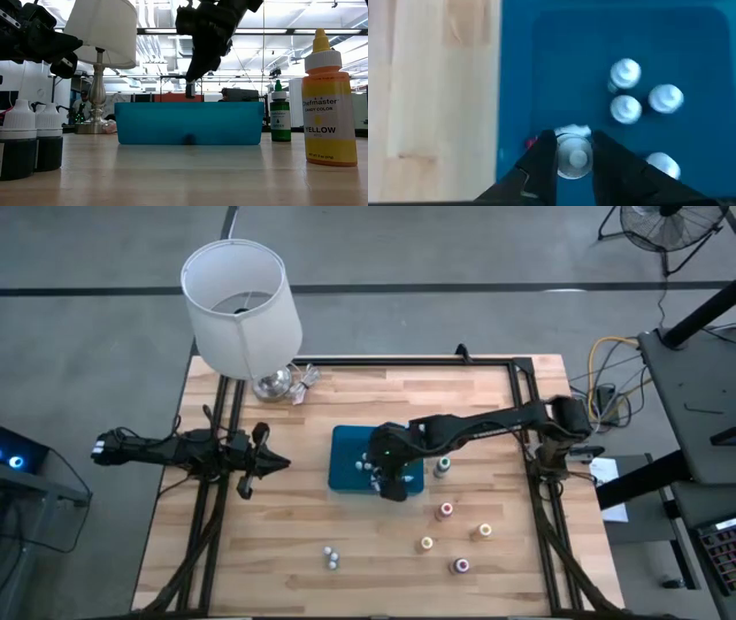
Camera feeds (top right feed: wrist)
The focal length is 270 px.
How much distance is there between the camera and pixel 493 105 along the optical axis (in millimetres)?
225

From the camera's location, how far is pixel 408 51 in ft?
0.777

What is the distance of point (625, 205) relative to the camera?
0.220ft

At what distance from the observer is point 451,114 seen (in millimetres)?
226

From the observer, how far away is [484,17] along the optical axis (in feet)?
0.780

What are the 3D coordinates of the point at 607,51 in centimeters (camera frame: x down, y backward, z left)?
(-4.3, -22.6, -4.5)

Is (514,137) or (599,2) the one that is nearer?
(514,137)

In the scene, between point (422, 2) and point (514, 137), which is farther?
point (422, 2)

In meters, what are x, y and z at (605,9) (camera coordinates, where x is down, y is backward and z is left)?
(-0.079, -0.230, -0.044)

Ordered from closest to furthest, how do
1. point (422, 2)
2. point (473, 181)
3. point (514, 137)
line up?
1. point (514, 137)
2. point (473, 181)
3. point (422, 2)

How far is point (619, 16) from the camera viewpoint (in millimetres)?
229

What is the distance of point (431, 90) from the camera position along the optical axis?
230mm

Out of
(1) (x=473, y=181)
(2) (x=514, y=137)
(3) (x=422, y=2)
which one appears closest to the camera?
(2) (x=514, y=137)

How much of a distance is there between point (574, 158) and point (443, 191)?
0.513 ft

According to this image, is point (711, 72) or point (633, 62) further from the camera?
point (711, 72)

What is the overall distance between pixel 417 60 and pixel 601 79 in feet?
0.517

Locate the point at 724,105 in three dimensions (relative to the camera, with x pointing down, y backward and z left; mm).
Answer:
(2, -213, -134)

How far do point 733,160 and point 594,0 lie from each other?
0.164 meters

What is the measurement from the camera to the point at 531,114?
220 millimetres

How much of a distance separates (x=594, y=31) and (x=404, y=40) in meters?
0.164

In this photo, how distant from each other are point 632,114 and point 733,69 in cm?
10.0

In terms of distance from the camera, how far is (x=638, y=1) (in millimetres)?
223

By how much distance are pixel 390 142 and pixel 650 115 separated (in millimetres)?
211
